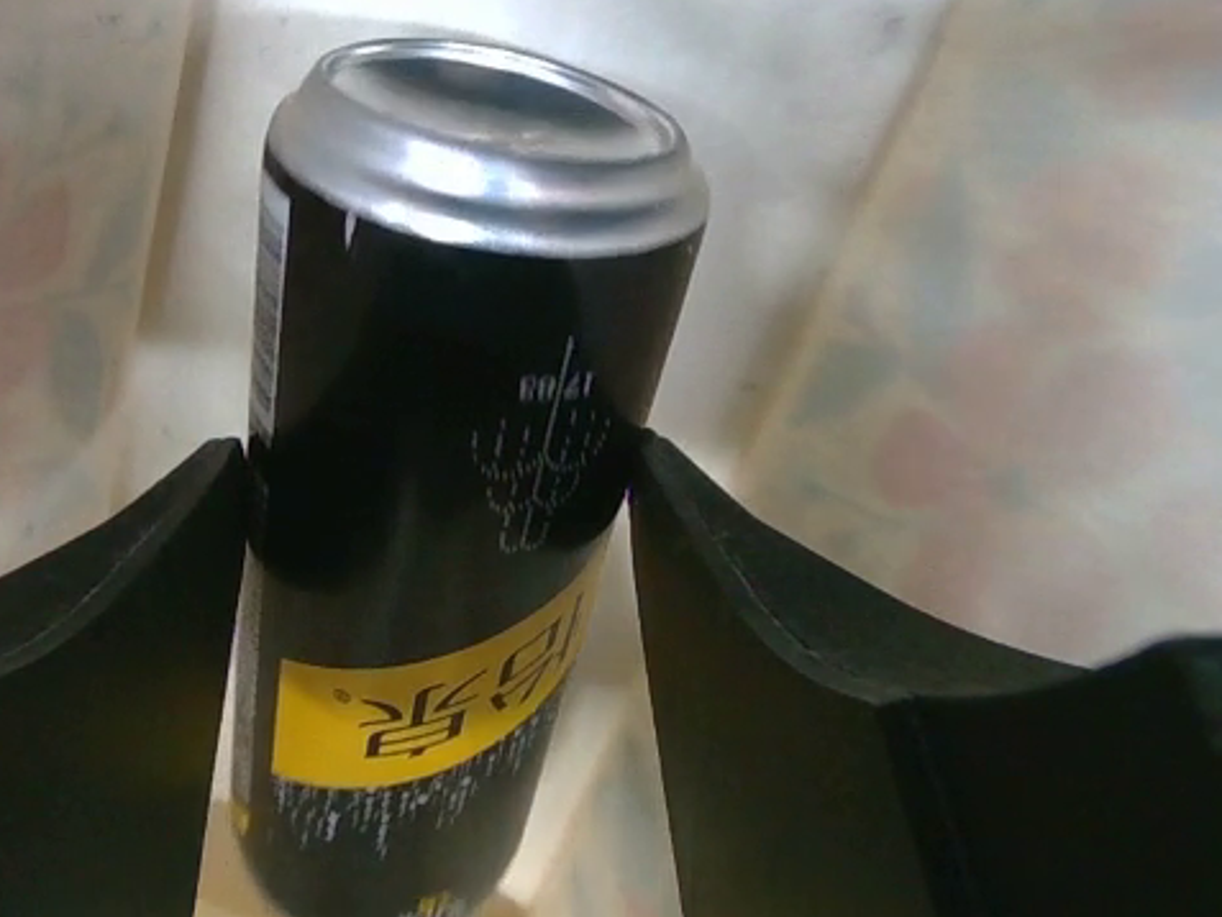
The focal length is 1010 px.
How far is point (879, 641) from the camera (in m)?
0.075
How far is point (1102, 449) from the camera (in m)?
0.119
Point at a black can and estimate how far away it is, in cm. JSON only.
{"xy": [482, 216], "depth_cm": 10.8}
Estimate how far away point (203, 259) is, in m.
0.182
